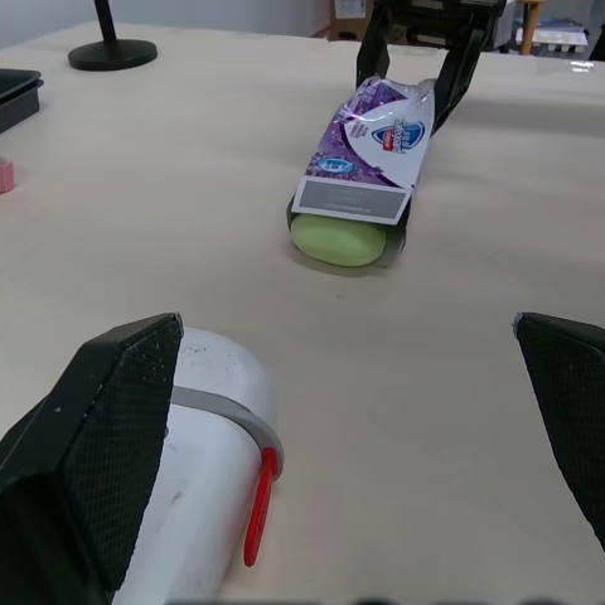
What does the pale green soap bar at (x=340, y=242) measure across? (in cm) 2.4 cm
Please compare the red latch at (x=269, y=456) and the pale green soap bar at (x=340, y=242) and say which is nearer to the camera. the red latch
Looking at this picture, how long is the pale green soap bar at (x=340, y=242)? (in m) 0.049 m
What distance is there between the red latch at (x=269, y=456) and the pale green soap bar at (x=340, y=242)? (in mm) 131 mm
